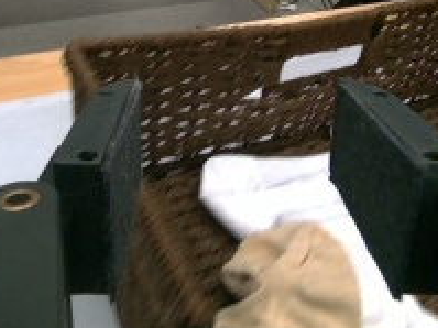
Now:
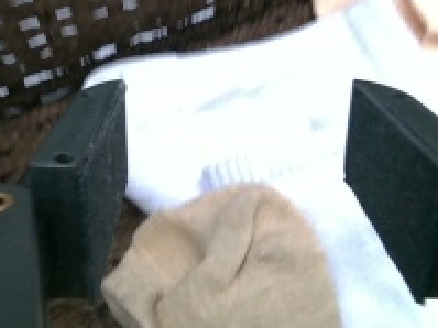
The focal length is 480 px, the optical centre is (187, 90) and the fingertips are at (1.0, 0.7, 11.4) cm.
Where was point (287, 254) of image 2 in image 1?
[329, 255]
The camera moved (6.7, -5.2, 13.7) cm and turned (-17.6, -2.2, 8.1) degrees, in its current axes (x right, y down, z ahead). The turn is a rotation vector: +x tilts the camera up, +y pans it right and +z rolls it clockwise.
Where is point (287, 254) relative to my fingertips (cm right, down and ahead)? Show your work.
In image 1: (329, 255)
Lens distortion: small
Without the rotation = (329, 255) rotated by (17.6, 2.2, -8.1) degrees = (353, 81)
Shift in y = 81 - 254 = -173 px
Pixels from centre = 81 - 90 = -9 px
Depth = (focal length × move down - pixels from centre × move ahead) / shift = (480 × (-5.2) - (-9) × 13.7) / (-173) = (-2496 - (-123.3)) / (-173) = -2372.7 / (-173) = 13.7 cm
Right of the camera = (x - centre x) × depth / focal length = (287 - 187) × 13.7 / 480 = 2.9 cm
Down from the camera = (y - centre y) × depth / focal length = (254 - 90) × 13.7 / 480 = 4.7 cm
Offset = (right, down, depth) - fingertips = (2.9, 4.7, 13.7) - (1.0, 0.7, 11.4) = (1.9, 4.0, 2.3) cm
Between the fingers? no
